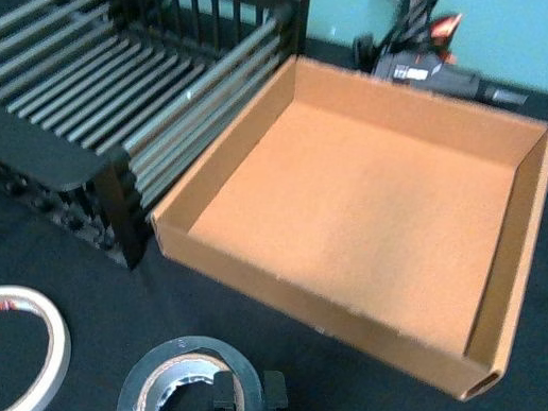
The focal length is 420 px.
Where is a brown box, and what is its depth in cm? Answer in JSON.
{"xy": [372, 207], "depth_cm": 29.9}
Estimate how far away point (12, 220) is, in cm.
31.1
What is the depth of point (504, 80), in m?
0.38
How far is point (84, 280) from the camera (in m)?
0.28
